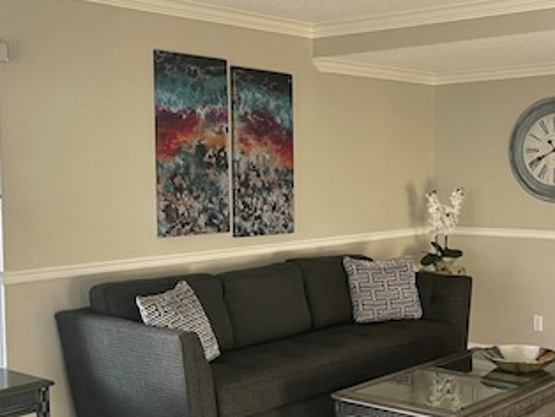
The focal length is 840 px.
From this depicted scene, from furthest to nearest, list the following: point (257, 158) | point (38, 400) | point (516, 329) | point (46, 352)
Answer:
point (516, 329)
point (257, 158)
point (46, 352)
point (38, 400)

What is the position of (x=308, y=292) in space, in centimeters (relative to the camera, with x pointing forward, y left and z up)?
(503, -19, -50)

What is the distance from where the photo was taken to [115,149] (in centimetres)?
444

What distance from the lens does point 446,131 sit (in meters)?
6.52

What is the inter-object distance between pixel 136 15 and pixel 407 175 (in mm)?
2659

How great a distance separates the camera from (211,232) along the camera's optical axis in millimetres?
4917

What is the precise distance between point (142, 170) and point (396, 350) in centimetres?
170

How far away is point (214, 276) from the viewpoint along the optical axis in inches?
182

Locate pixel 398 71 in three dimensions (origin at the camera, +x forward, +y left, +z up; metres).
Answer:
(6.10, -0.88, 1.00)

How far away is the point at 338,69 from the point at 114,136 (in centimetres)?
187

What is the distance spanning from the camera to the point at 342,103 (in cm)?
580

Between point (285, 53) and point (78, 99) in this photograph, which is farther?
point (285, 53)

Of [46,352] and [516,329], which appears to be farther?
[516,329]

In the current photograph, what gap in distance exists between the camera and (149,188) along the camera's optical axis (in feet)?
15.1

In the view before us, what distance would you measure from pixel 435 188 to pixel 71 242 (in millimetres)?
3279

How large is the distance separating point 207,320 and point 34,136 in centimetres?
120

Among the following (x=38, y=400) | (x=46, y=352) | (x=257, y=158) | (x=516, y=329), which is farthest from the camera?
(x=516, y=329)

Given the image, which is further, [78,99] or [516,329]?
[516,329]

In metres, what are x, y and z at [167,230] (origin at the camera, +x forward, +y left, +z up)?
(4.68, 0.60, -0.12)

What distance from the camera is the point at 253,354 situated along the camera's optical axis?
436 centimetres

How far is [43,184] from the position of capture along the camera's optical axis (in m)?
4.16

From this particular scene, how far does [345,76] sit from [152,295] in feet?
7.88

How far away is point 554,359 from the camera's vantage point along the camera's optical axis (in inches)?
160
